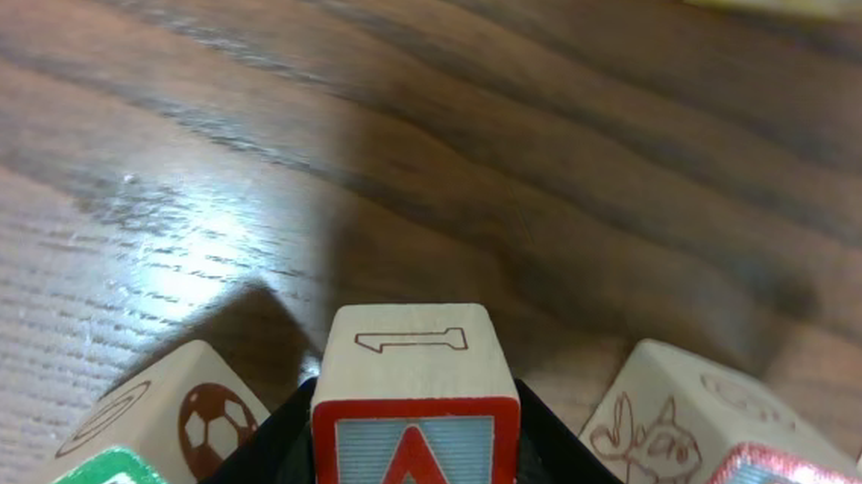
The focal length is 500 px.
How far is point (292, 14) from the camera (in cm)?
8.1
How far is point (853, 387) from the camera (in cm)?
10.6
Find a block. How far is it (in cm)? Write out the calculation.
Pixel: (415, 399)
Opposite edges: (313, 402), (518, 402)
Apparent span = 518 - 313 = 205 px
Physical span ≈ 2.9 cm
Depth = focal length × physical span / apparent span = 500 × 2.9 / 205 = 7.1 cm
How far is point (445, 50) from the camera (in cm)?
8.3
